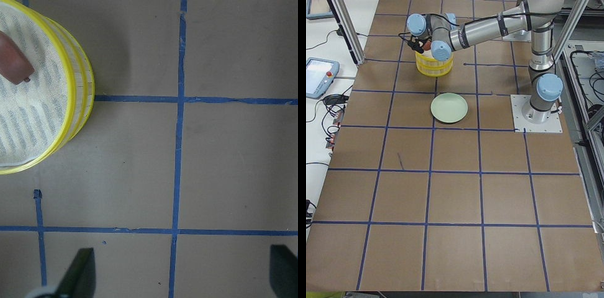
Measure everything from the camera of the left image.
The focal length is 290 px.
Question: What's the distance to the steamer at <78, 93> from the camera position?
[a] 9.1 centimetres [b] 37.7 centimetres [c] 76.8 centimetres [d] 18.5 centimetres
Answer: b

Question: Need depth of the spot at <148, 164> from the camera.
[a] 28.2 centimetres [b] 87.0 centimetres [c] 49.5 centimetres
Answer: c

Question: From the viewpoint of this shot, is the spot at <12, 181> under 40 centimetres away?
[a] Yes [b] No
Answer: b

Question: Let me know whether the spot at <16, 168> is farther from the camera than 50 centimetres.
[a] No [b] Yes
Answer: a

